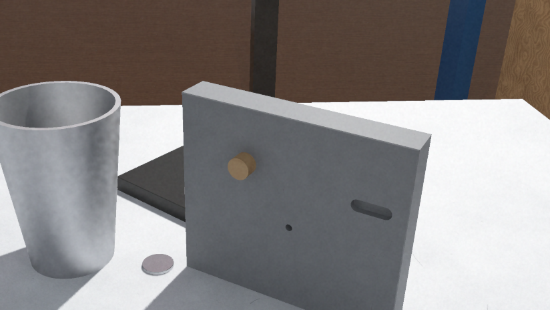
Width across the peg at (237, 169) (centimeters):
1.3 centimeters
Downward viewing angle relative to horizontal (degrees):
27 deg
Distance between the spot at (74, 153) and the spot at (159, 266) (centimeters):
9.6 centimeters
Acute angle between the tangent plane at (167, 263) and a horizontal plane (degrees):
1 deg
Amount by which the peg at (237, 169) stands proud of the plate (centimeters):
0.9 centimeters
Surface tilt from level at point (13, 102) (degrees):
84 deg
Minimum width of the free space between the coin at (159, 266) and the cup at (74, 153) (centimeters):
2.1 centimeters
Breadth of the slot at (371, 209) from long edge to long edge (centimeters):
0.7 centimeters
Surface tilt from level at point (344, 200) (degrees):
90 deg
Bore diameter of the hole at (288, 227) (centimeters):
0.4 centimeters
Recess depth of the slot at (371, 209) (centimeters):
0.4 centimeters
